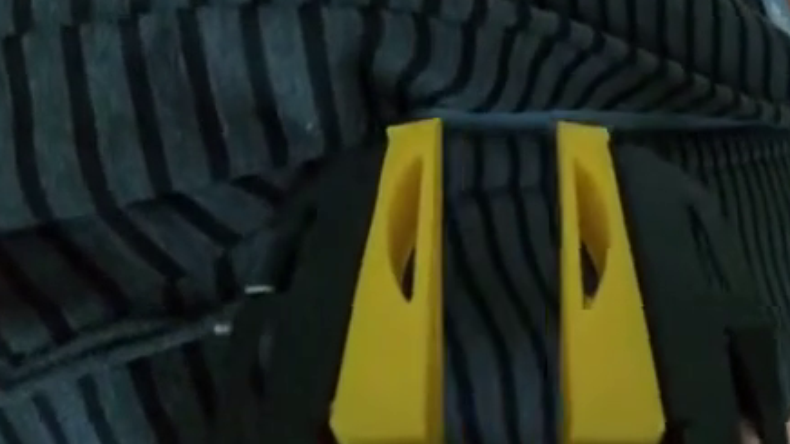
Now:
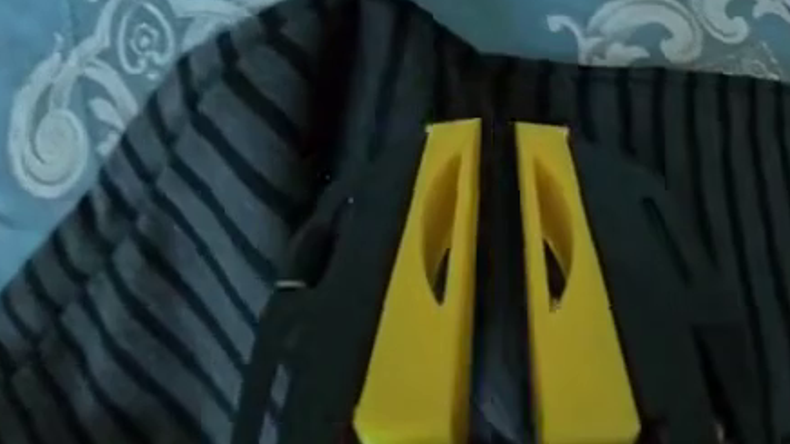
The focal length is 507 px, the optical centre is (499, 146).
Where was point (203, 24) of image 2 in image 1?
out of view
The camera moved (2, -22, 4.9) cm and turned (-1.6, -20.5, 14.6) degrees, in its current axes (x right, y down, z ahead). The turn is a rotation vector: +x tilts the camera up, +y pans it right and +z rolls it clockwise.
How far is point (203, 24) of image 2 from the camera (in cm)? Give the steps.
In image 1: out of view, so can't triangulate
Depth by eye ≈ 35.3 cm
